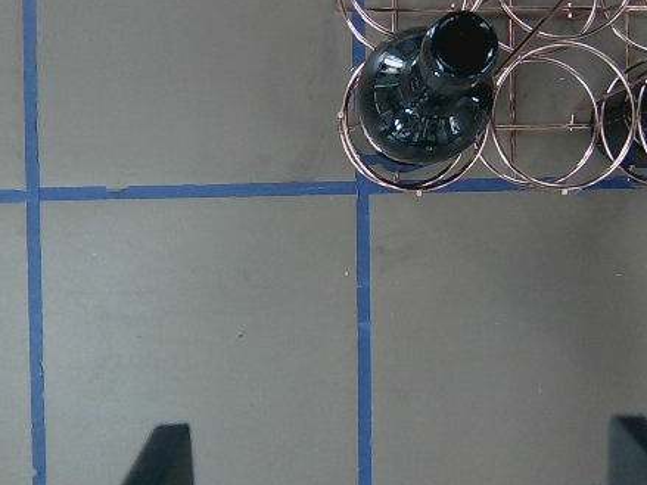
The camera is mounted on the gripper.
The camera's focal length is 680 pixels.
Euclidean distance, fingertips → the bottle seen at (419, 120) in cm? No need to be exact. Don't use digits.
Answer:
Twenty centimetres
